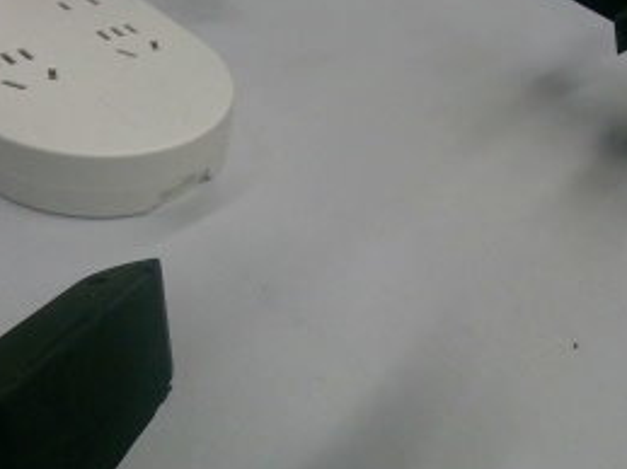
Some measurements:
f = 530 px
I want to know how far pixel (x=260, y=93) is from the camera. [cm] about 27.8 cm
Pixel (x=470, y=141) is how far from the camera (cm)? about 29.4 cm
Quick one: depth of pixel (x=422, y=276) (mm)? about 218 mm
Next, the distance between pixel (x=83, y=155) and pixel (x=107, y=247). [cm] about 3.4 cm
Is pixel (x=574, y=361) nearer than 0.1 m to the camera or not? nope
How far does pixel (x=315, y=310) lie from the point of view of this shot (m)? about 0.195 m
